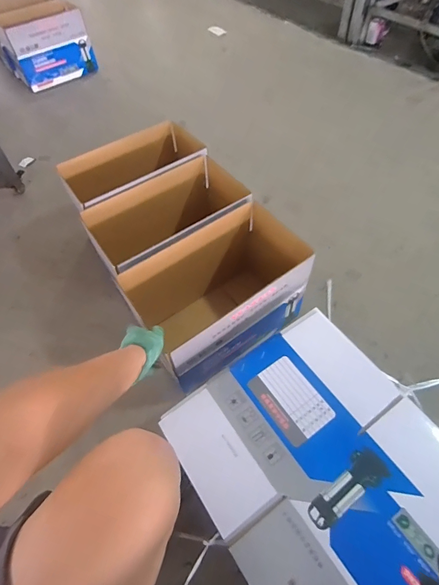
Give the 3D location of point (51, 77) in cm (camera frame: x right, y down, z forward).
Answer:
(-87.0, -112.0, 177.9)

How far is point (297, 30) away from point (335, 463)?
7.632ft

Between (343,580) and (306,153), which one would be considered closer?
(343,580)

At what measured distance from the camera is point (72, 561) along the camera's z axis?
0.983 ft

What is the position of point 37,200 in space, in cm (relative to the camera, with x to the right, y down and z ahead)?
(-69.3, -35.2, 130.8)

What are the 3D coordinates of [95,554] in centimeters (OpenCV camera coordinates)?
(-10.9, 23.1, 30.2)

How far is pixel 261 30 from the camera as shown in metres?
2.056

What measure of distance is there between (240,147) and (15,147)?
102.3cm

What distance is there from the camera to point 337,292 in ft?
3.684

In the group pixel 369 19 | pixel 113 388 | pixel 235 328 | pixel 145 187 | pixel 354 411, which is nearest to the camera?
pixel 113 388

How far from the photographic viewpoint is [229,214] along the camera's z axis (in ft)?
2.798

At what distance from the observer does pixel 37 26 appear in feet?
5.254

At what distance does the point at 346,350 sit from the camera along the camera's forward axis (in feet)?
2.302

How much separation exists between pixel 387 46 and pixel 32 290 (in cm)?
214.9

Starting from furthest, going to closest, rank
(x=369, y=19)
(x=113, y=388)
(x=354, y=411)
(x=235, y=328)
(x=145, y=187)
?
(x=369, y=19) > (x=145, y=187) > (x=235, y=328) > (x=354, y=411) > (x=113, y=388)

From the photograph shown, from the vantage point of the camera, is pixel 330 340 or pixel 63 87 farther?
pixel 63 87

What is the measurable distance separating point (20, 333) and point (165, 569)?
2.372ft

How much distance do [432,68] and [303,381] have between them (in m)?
1.960

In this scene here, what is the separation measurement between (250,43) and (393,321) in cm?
179.8

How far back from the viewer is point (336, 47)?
1.813m

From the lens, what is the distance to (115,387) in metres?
0.488

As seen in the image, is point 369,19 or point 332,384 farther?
point 369,19

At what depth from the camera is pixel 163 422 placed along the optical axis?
63.0 centimetres
